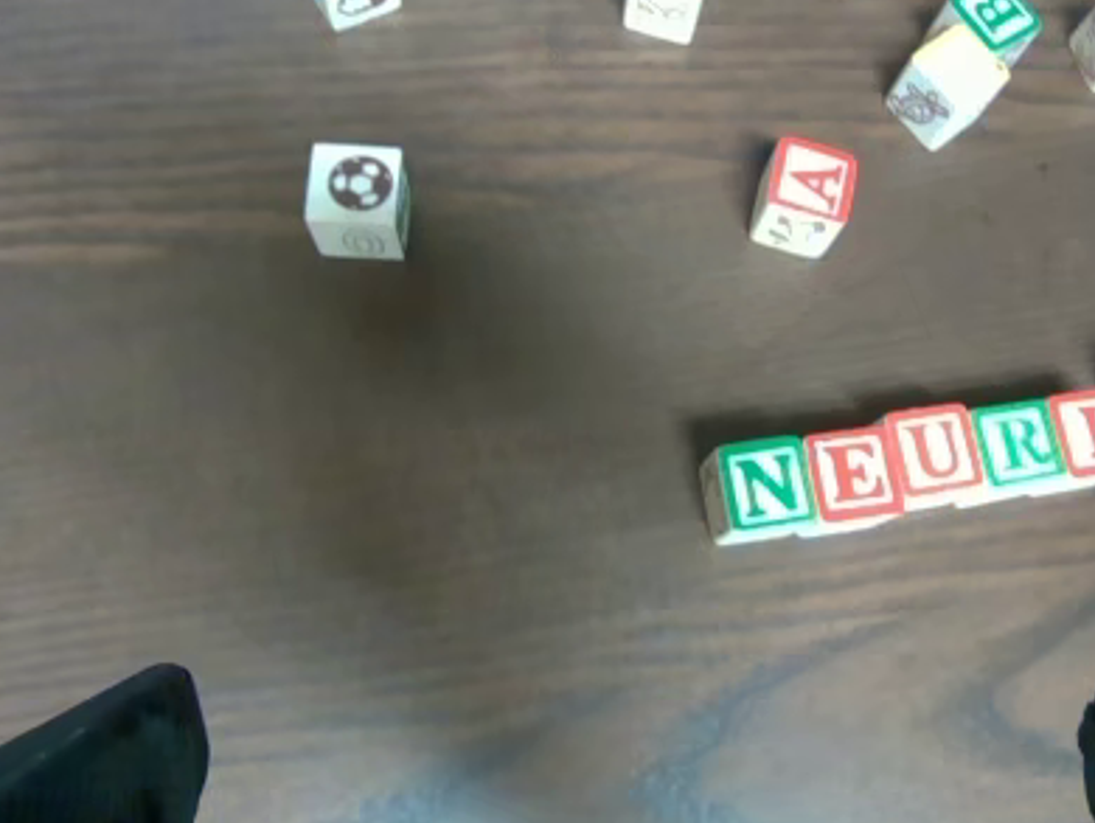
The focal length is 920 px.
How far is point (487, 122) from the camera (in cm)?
35.7
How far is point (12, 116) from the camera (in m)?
0.334
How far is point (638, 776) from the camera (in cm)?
29.4
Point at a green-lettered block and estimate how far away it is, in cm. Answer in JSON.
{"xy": [751, 476], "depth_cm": 29.7}
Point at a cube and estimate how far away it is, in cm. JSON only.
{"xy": [357, 195], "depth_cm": 30.8}
